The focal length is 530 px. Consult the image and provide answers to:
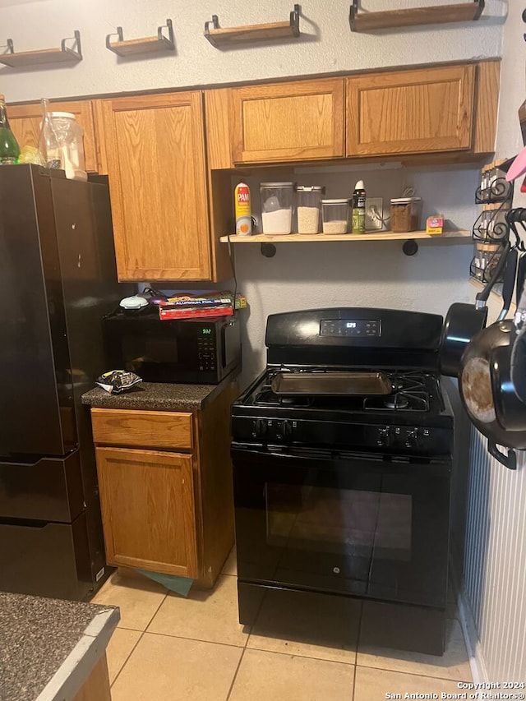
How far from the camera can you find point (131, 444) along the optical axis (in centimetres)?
203

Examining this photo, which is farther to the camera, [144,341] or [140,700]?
[144,341]

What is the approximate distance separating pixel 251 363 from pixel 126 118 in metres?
1.15

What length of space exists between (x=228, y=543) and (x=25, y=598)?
1614mm

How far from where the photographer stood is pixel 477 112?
5.84 feet

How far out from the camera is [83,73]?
2.09 m

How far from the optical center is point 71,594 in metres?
2.06

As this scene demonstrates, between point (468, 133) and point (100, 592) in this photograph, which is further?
point (100, 592)

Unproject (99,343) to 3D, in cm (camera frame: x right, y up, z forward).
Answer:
(-67, 3, 215)

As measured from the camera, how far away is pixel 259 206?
2287 mm

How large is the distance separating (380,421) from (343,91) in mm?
1153

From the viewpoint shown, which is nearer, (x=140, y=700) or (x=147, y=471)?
(x=140, y=700)

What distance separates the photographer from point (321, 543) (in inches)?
71.1

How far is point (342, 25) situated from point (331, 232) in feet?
2.30

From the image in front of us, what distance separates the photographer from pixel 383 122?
1840mm

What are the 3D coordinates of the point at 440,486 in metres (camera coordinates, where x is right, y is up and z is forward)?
(0.56, -0.43, 1.64)

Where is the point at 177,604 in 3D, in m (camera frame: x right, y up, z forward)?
(-0.35, -1.02, 2.12)

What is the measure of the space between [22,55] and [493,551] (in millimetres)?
2433

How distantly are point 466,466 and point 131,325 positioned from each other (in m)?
1.53

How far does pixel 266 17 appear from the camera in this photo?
190 centimetres

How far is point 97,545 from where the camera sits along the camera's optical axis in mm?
2168
